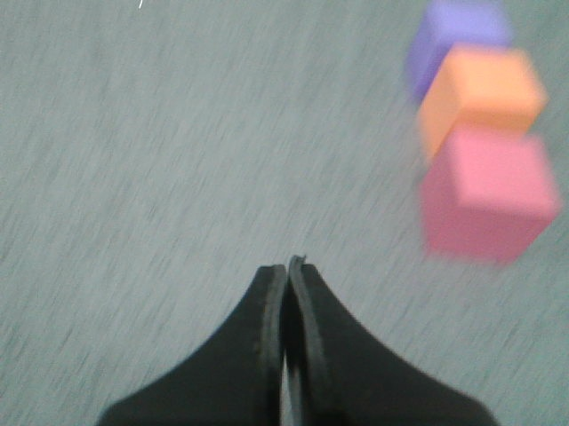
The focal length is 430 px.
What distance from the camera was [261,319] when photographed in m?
0.088

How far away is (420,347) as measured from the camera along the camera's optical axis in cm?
25.9

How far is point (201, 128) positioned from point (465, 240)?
218mm

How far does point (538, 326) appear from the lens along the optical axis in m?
0.276

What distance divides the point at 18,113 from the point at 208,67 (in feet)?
0.535

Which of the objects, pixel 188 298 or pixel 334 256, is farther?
pixel 334 256

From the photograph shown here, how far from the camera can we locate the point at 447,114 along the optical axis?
33.8 cm

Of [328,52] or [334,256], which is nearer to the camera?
[334,256]

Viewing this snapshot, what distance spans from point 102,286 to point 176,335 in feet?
0.185

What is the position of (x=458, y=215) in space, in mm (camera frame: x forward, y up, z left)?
(272, -14, -108)

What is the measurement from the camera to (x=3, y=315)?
249 millimetres

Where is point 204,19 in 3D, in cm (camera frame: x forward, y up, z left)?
(45.9, 18.3, 8.4)

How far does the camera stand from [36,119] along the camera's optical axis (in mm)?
347

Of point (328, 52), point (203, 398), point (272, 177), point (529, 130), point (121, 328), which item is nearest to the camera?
point (203, 398)

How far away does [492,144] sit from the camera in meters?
0.294

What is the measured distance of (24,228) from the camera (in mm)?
285

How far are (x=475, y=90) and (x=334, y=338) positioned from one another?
11.49 inches

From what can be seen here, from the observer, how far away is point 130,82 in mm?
387

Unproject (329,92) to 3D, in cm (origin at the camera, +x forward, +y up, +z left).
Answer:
(40.6, 9.4, -4.1)

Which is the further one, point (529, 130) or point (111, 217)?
point (529, 130)

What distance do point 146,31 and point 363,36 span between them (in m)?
0.224

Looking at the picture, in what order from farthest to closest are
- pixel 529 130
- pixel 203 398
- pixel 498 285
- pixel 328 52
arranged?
1. pixel 328 52
2. pixel 529 130
3. pixel 498 285
4. pixel 203 398

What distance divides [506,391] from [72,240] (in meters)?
0.276
